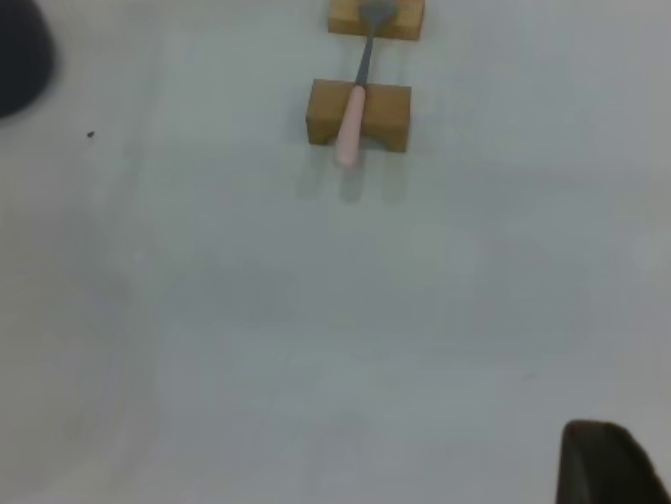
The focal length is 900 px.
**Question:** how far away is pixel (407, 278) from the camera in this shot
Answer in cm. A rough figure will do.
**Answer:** Approx. 52 centimetres

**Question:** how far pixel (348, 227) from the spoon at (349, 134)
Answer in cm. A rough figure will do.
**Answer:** Approx. 5 centimetres

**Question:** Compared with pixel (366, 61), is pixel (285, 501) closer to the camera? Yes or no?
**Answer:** Yes

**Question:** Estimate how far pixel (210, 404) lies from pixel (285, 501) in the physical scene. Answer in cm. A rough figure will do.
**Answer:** Approx. 7 centimetres

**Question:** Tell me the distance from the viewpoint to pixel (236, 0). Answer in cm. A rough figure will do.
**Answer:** Approx. 62 centimetres

